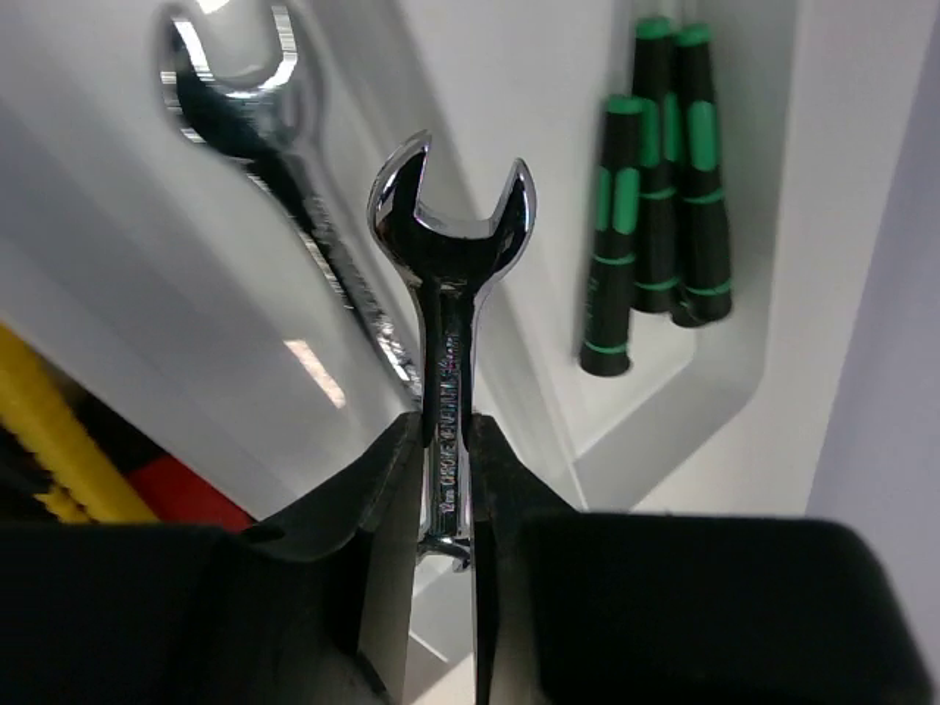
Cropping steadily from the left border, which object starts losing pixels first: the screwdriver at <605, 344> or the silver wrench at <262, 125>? the silver wrench
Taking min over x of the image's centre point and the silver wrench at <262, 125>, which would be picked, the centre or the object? the object
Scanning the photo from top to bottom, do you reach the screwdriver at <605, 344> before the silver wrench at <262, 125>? no
